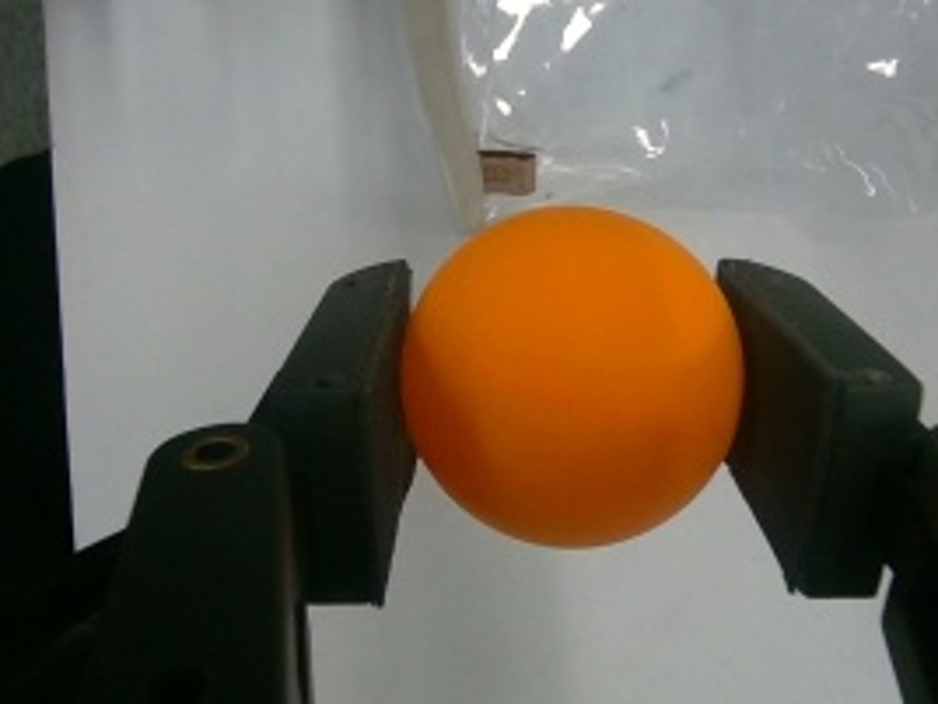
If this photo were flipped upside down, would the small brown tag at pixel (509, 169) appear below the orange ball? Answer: yes
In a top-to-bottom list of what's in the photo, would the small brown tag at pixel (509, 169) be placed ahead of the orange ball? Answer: yes
